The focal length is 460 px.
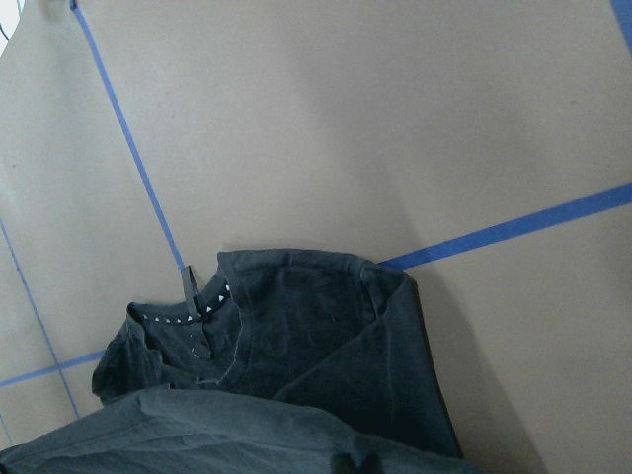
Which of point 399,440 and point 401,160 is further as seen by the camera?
point 399,440

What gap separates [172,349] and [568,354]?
38.3 cm

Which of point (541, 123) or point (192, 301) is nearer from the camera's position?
point (541, 123)

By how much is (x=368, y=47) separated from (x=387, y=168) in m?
0.076

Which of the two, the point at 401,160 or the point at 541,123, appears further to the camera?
the point at 401,160

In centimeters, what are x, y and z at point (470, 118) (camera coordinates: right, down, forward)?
(8.8, -6.7, 26.1)

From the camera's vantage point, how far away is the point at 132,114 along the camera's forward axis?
442 mm

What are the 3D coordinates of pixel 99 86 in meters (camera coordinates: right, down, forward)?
(-0.222, -0.152, 0.464)

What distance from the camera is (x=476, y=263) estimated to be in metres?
0.278

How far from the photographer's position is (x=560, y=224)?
0.247 metres

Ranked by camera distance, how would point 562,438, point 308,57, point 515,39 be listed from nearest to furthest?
point 515,39 < point 562,438 < point 308,57

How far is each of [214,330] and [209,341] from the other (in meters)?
0.017

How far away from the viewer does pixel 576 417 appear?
0.265 meters

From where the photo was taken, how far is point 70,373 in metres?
0.677

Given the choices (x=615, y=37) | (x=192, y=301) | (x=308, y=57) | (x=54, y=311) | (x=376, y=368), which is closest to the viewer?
(x=615, y=37)

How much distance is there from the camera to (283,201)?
14.03 inches

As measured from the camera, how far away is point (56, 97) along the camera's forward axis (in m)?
0.519

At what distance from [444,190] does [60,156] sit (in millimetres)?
471

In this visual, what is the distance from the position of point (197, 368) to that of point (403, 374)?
242 mm

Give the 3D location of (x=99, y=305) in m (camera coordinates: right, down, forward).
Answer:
(-0.274, 0.088, 0.573)

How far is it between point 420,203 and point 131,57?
308mm

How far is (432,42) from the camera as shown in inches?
10.38

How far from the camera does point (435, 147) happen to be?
277 mm
